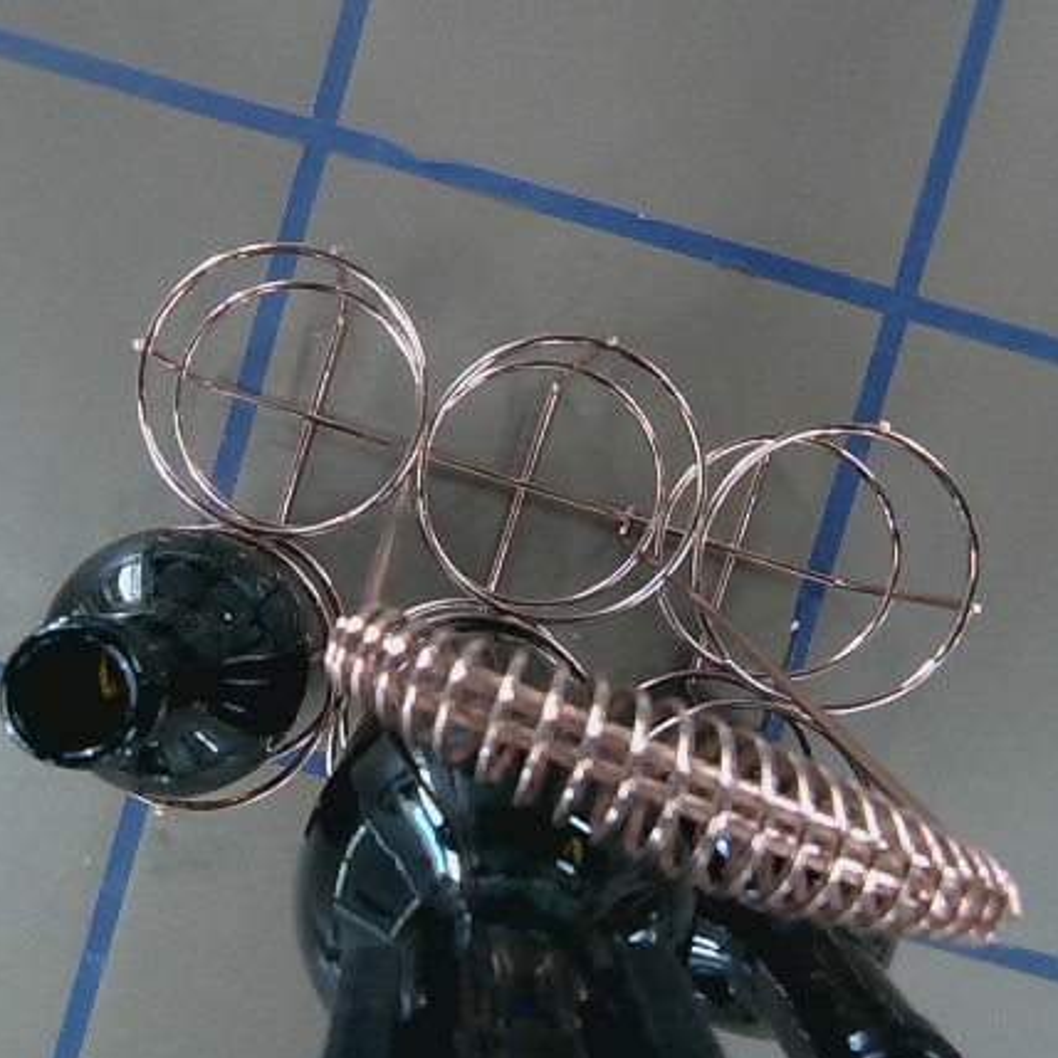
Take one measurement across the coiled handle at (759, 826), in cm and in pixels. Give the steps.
Real size: about 9.3 cm
Opposite edges: (335, 631), (992, 934)
Apparent size = sqrt((992 - 335)^2 + (934 - 631)^2) = 724 px
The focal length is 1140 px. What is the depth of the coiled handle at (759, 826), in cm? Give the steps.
Depth = focal length * real size / apparent size = 1140 * 9.3 / 724 = 14.6 cm
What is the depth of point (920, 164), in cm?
44.2
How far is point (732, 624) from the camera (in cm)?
45.1
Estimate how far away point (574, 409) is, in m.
0.449
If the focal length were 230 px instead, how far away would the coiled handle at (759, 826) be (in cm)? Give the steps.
Depth = focal length * real size / apparent size = 230 * 9.3 / 724 = 3.0 cm
